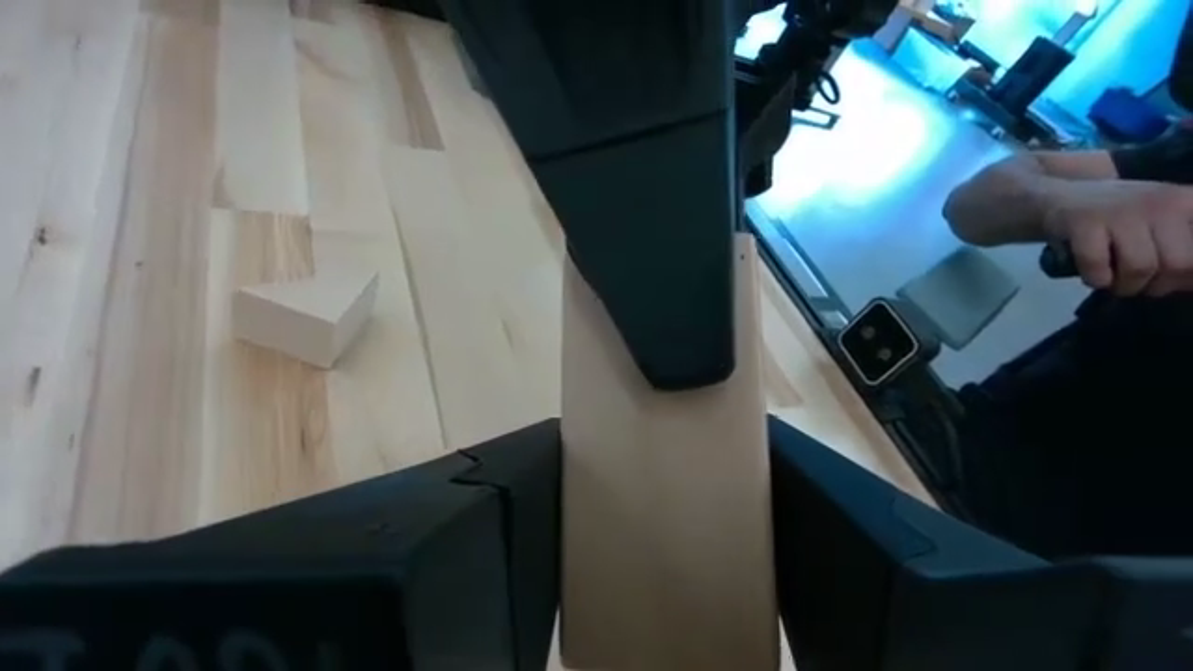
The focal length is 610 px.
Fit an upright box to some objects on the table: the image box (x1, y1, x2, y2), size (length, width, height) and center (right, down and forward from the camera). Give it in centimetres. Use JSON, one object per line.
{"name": "triangular wooden block", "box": [231, 268, 378, 369], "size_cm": [4.6, 3.7, 3.0], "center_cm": [-12.4, -1.0, 26.0]}

